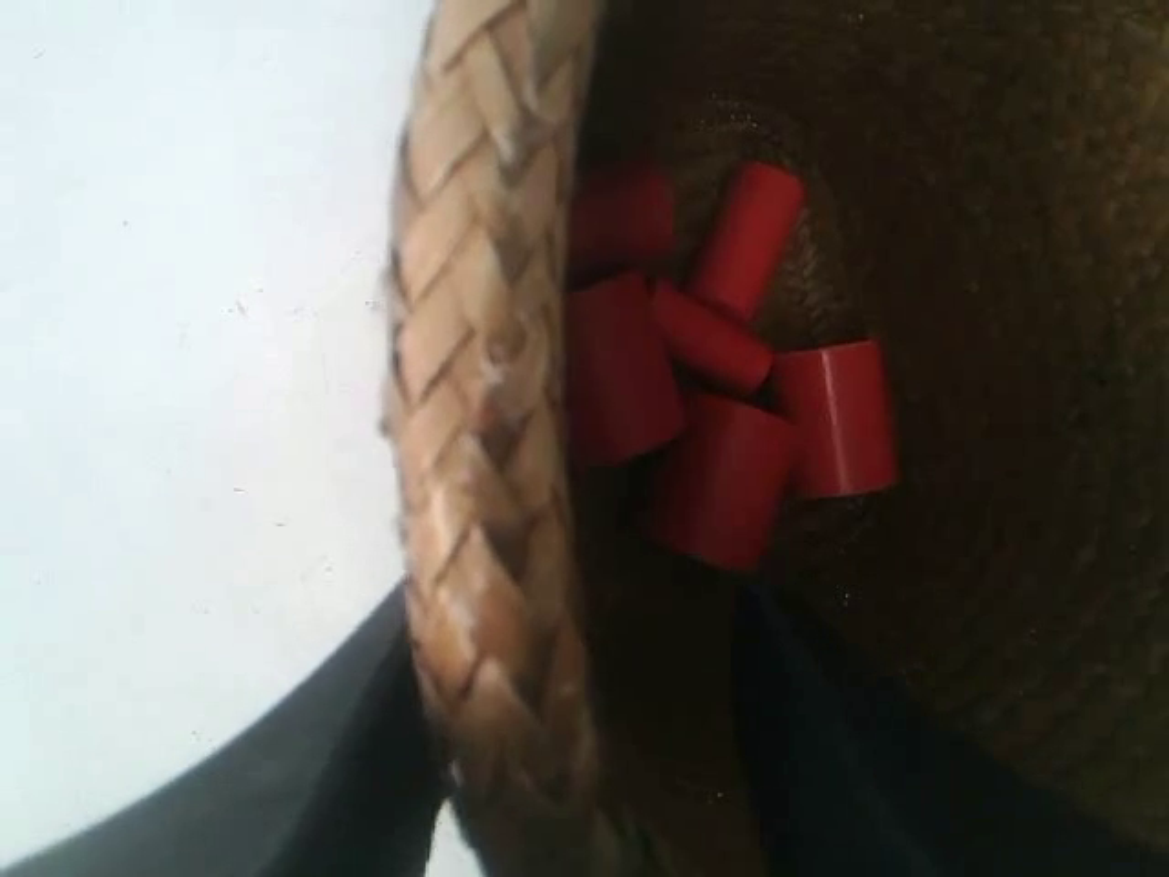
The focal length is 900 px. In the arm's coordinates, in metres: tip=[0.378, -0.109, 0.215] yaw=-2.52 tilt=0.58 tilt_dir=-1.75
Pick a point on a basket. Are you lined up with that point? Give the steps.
Basket: at (976, 145)
Going straight down, the gripper lands at: (330, 511)
Error right in the image ~ 0.171 m
Error up in the image ~ 0.115 m
Image right, in the arm's axes = (cos(yaw), sin(yaw)) = (cos(-2.52), sin(-2.52)) = (-0.813, -0.582)
Image up, in the arm's axes = (-sin(yaw), cos(yaw)) = (0.582, -0.813)
Move = error right * image right + error up * image up = 0.171 * (-0.813, -0.582) + 0.115 * (0.582, -0.813) = (-0.072, -0.193) m
Target = tip + move = (0.378, -0.109) + (-0.072, -0.193) = (0.306, -0.302) m
Distance to move = sqrt((-0.072)**2 + (-0.193)**2) = 0.206 m
Lined up (within 0.02 m)? 0.206 >= 0.02, so no
